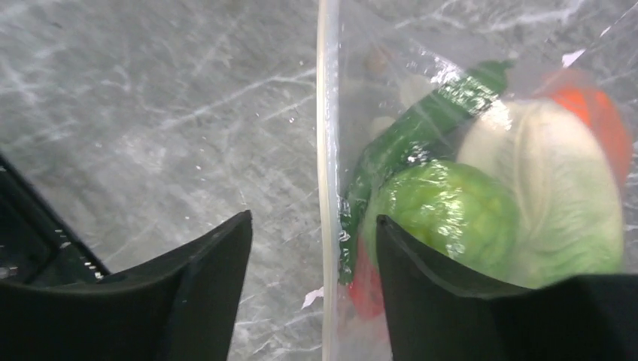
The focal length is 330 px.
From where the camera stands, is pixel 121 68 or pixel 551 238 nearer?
pixel 551 238

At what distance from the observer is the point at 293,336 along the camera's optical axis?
28.0 centimetres

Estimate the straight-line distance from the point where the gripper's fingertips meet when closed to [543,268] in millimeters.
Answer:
118

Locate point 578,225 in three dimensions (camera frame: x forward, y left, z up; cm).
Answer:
(16.1, -12.6, -2.3)

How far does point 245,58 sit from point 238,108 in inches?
1.72

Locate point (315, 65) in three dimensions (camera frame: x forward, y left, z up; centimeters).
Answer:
(27.9, 0.8, 9.7)

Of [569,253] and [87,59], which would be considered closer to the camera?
[569,253]

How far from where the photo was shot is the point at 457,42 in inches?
10.93

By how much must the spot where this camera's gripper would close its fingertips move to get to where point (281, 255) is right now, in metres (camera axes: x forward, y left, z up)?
(0.131, 0.031, -0.047)

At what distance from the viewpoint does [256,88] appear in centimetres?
27.9

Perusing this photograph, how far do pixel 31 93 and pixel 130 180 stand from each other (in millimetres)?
115

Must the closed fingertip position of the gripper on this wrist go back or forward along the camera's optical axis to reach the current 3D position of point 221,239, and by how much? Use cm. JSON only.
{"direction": "back", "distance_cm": 4.2}

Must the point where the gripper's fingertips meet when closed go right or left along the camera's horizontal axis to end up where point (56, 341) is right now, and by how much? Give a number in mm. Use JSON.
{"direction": "left", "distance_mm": 33}

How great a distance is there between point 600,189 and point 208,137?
0.269 m

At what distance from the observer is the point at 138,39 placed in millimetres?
280

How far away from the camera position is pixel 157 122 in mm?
280

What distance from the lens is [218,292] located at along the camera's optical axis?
0.104 m

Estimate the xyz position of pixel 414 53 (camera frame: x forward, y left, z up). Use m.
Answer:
(0.277, -0.077, 0.107)

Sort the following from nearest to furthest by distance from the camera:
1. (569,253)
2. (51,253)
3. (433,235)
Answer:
(433,235) < (569,253) < (51,253)

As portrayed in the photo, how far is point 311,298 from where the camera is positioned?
0.280 m

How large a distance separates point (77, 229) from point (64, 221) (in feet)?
0.047

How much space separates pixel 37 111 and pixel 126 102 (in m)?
0.079

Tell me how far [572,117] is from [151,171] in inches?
11.86

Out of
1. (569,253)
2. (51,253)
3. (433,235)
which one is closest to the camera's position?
(433,235)

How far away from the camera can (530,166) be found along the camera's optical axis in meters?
0.165

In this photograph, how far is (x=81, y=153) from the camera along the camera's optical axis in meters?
0.281
